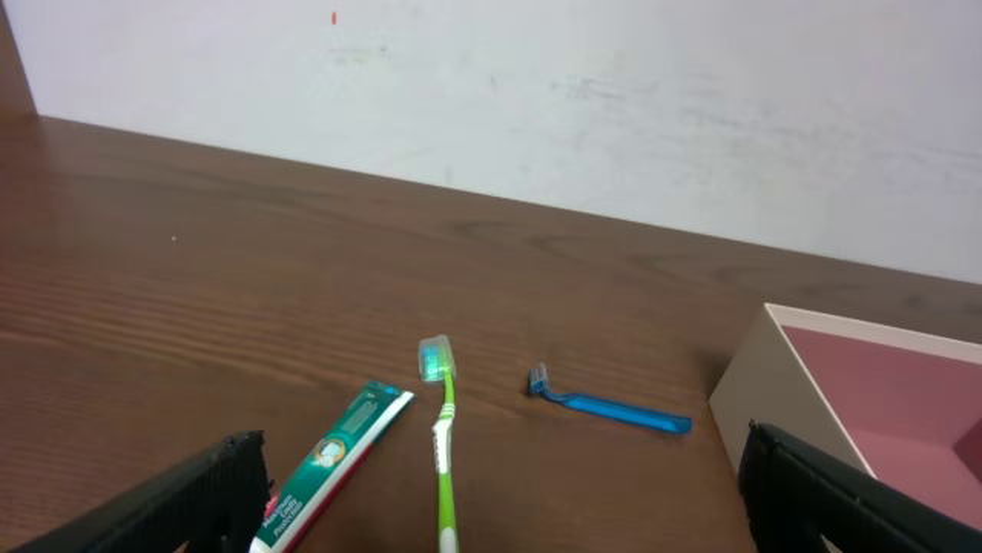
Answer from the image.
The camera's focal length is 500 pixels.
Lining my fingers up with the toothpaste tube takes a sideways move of 9 centimetres left.
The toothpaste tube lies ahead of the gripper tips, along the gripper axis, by 10 centimetres.
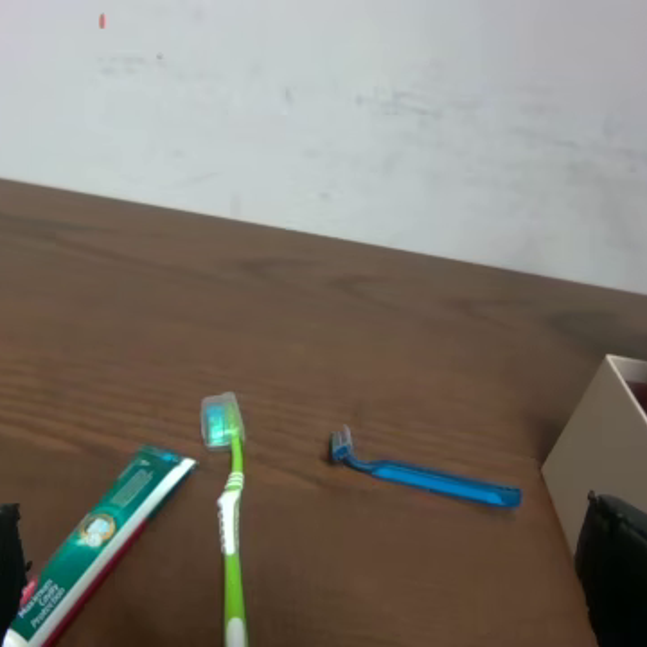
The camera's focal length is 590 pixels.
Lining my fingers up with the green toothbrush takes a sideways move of 4 centimetres left.
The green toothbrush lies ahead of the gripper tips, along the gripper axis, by 20 centimetres.
